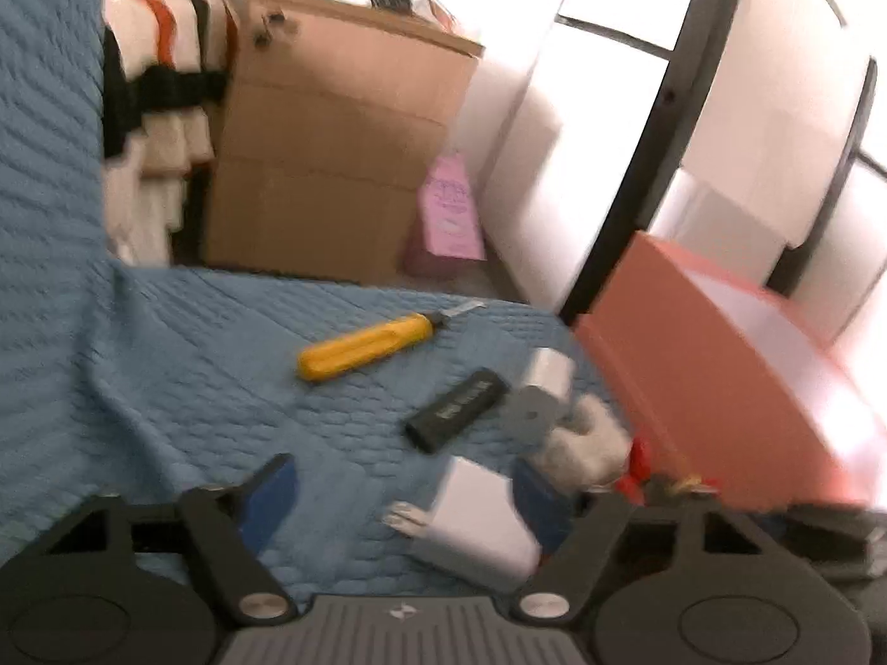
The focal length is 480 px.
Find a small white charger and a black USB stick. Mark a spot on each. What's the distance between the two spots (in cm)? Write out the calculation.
Small white charger: pixel (471, 535), depth ≈ 19.4 cm
Black USB stick: pixel (453, 411), depth ≈ 27.2 cm
Offset in the image plane ≈ 4.5 cm
Depth offset = 27.2 - 19.4 = 7.8 cm
Straight-line distance = sqrt(offset in the image plane^2 + depth offset^2) = sqrt(4.5^2 + 7.8^2) = 9.0 cm
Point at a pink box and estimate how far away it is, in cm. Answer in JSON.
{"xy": [446, 239], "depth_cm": 112.8}
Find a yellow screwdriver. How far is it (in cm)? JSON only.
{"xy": [326, 359], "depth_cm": 26.5}
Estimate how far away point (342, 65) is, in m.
0.689
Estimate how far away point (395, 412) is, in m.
0.271
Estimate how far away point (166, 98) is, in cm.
46.7
